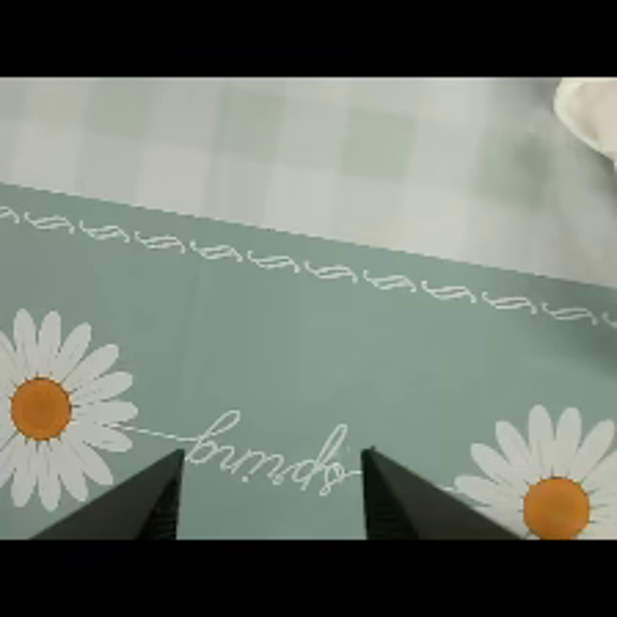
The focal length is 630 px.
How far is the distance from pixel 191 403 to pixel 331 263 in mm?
121

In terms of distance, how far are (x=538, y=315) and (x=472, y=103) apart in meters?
0.13

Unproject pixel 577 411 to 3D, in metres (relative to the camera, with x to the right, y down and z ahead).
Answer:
(0.182, 0.041, 0.374)

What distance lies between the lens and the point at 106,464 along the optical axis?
0.39 metres

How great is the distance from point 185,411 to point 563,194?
10.17 inches

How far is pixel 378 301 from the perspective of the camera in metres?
0.38

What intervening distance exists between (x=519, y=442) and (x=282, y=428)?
0.462 feet

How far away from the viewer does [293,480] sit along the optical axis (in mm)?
382

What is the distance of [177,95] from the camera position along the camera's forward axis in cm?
38.5

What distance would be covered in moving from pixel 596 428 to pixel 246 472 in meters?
0.21

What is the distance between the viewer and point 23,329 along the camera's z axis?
39.2cm

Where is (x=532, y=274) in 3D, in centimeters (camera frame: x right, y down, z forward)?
(15.7, -4.1, 37.3)

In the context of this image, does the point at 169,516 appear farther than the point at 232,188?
No

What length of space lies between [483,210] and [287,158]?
0.12 metres

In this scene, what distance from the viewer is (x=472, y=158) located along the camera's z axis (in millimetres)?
374

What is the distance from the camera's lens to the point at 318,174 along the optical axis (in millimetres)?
381

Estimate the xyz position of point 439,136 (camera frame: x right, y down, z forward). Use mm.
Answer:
(102, -123, 375)

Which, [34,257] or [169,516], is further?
[34,257]

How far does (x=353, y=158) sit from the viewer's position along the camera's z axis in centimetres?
37.9

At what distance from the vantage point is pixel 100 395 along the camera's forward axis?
39.0 centimetres
